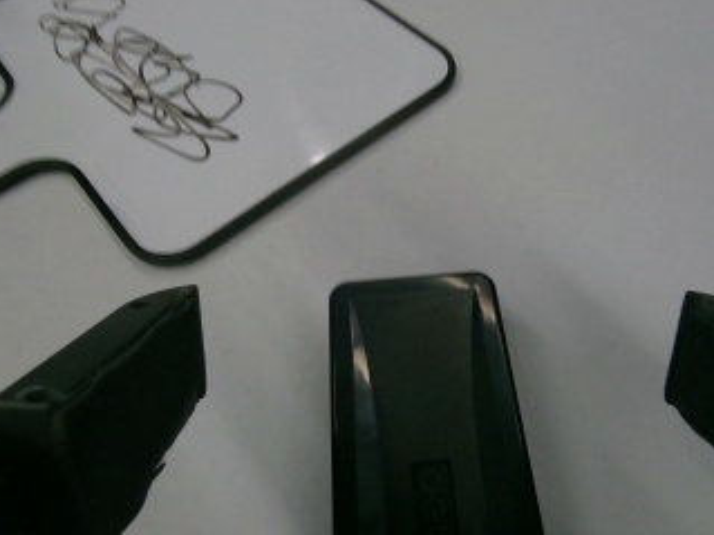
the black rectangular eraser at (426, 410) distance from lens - 122 millimetres
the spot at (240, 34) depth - 236 millimetres
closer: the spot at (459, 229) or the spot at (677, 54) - The spot at (459, 229)
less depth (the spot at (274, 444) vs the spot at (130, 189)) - The spot at (274, 444)
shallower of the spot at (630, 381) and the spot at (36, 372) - The spot at (36, 372)
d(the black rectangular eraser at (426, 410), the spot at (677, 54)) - 208 millimetres
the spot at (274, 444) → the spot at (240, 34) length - 190 millimetres
